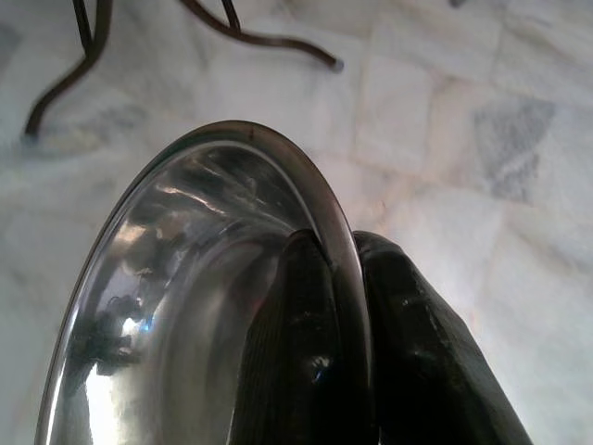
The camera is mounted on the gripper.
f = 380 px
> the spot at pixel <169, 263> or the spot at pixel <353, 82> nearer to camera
the spot at pixel <169, 263>
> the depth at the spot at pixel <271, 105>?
79.6 centimetres
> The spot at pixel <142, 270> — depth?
18.7 centimetres
